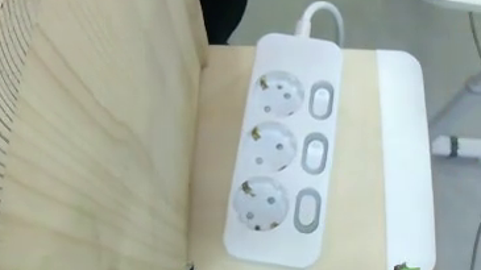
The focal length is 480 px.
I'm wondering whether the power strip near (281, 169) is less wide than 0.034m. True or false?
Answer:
False
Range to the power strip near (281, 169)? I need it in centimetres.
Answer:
Estimated at 34.0cm.
